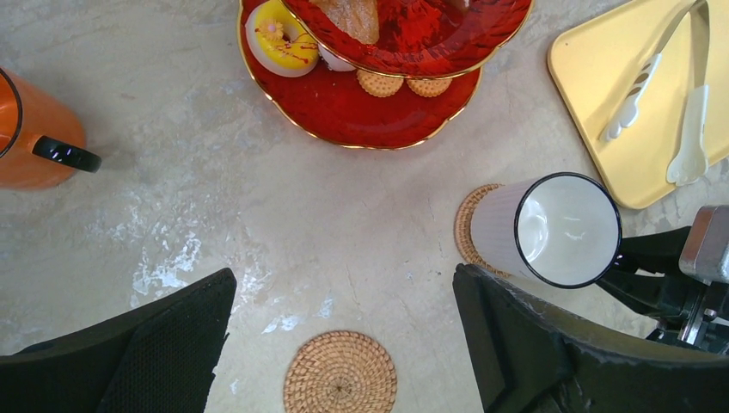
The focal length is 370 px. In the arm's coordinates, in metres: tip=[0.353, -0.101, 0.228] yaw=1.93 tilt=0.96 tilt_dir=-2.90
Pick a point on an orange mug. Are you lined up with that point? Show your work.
Orange mug: at (44, 155)
Spot straight below the gripper: (321, 260)
Gap right in the picture ≈ -0.196 m
Gap up in the picture ≈ 0.073 m
Picture right, in the arm's axes = (cos(yaw), sin(yaw)) = (cos(1.93), sin(1.93)) = (-0.352, 0.936)
Picture up, in the arm's axes = (-sin(yaw), cos(yaw)) = (-0.936, -0.352)
Move = gap right · picture right + gap up · picture up = -0.196 · (-0.352, 0.936) + 0.073 · (-0.936, -0.352) = (0.001, -0.209) m
Target = tip + move = (0.353, -0.101) + (0.001, -0.209) = (0.354, -0.310) m
Distance to move = √(0.001² + (-0.209)²) = 0.209 m
Lined up (within 0.02 m)? 0.209 ≥ 0.02, so no
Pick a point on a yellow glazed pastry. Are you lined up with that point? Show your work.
Yellow glazed pastry: at (284, 49)
Spot straight below the gripper: (321, 260)
Gap right in the picture ≈ -0.039 m
Gap up in the picture ≈ 0.182 m
Picture right, in the arm's axes = (cos(yaw), sin(yaw)) = (cos(1.93), sin(1.93)) = (-0.352, 0.936)
Picture up, in the arm's axes = (-sin(yaw), cos(yaw)) = (-0.936, -0.352)
Move = gap right · picture right + gap up · picture up = -0.039 · (-0.352, 0.936) + 0.182 · (-0.936, -0.352) = (-0.157, -0.101) m
Target = tip + move = (0.353, -0.101) + (-0.157, -0.101) = (0.196, -0.202) m
Distance to move = √((-0.157)² + (-0.101)²) = 0.187 m
Lined up (within 0.02 m)? 0.187 ≥ 0.02, so no
